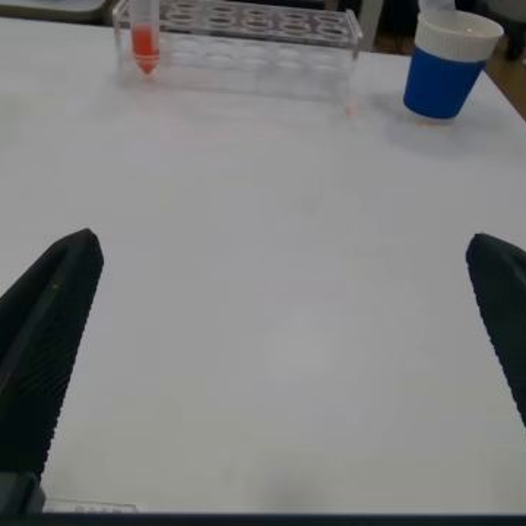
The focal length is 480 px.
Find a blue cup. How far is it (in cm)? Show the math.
Pixel: (459, 35)
Opposite edges: (412, 58), (479, 71)
Span in the image = sqrt((479 - 412)**2 + (71 - 58)**2) = 68 px
Real span ~ 6.3 cm
Depth = focal length * real span / span in the image = 480 * 6.3 / 68 = 44.5 cm
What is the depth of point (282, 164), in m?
0.41
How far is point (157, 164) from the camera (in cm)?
39.7
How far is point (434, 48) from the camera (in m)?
0.44
